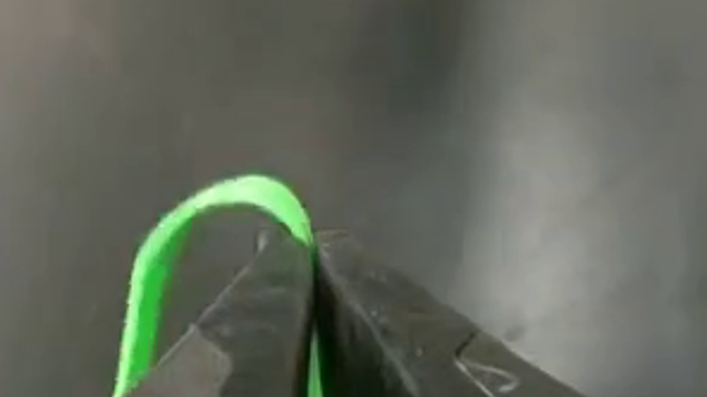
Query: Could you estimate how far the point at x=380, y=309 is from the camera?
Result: 8.2 cm
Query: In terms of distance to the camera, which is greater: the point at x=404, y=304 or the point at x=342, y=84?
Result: The point at x=342, y=84
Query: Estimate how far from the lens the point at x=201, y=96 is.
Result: 17.8 cm
